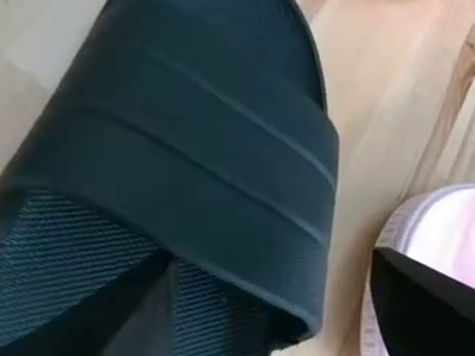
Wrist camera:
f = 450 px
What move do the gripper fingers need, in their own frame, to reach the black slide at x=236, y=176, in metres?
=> Left 0.011 metres, up 0.017 metres, forward 0.018 metres.
